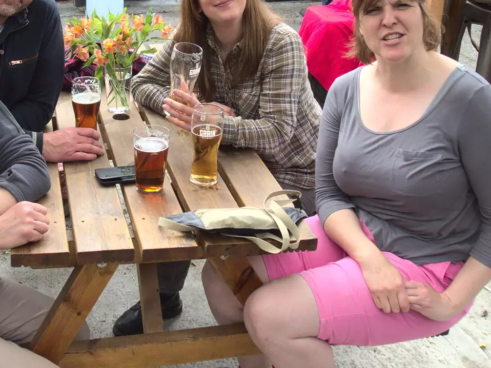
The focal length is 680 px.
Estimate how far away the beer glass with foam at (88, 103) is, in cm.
227.5
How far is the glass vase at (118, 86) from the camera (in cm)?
252.3
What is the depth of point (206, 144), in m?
1.925
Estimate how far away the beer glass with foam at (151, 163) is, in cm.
190.2
